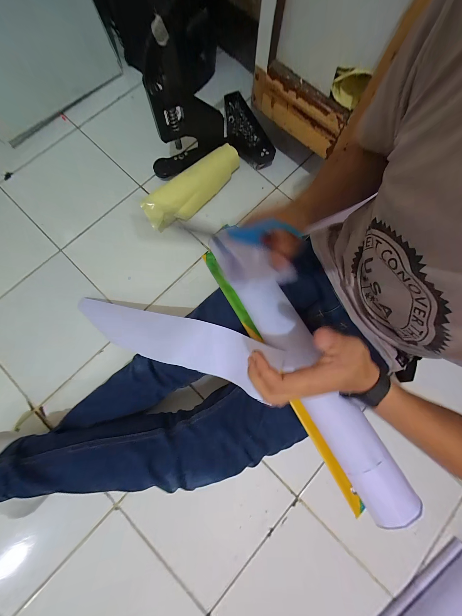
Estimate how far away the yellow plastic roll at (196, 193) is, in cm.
55.9
